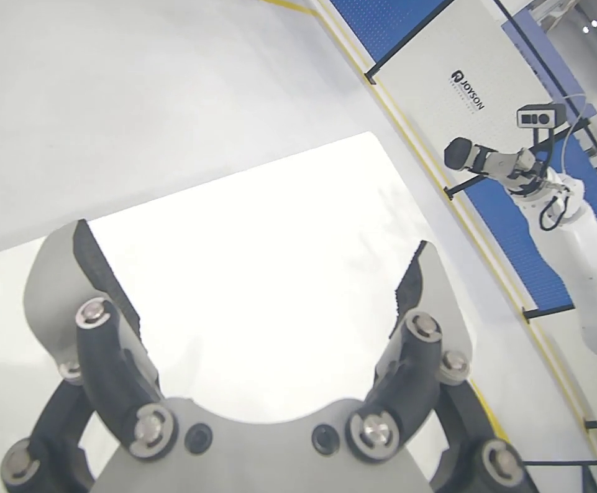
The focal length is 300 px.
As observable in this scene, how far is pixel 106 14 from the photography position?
1.106 meters

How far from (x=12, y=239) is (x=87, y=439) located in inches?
29.82

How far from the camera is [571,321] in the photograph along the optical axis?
302.9cm

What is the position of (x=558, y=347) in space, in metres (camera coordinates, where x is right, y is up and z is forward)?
(2.631, -1.016, 3.162)

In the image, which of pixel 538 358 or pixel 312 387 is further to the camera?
pixel 538 358

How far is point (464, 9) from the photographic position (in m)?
2.350

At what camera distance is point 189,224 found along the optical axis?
12.85 inches

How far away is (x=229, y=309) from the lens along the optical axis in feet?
1.056

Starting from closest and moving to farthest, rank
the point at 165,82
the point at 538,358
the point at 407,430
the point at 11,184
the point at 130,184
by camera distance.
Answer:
1. the point at 407,430
2. the point at 11,184
3. the point at 130,184
4. the point at 165,82
5. the point at 538,358

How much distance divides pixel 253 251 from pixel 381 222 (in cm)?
36.5

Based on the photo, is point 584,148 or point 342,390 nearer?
point 342,390

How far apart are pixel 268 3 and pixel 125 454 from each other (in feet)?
9.573

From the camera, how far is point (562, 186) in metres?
0.526

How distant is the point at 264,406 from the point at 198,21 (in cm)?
193.4

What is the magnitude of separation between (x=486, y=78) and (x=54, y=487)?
3261 mm

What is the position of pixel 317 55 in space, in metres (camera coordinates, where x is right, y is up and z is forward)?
(0.162, 1.585, 2.387)

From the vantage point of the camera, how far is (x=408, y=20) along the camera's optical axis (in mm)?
2603

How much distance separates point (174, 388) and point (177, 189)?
0.923 meters

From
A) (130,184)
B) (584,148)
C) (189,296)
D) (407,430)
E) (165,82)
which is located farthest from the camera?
(584,148)

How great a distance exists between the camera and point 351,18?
2.845m

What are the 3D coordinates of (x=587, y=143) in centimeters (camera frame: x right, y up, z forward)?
(223.3, 78.3, 231.6)

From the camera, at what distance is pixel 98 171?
0.864 m

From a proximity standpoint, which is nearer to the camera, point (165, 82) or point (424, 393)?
point (424, 393)
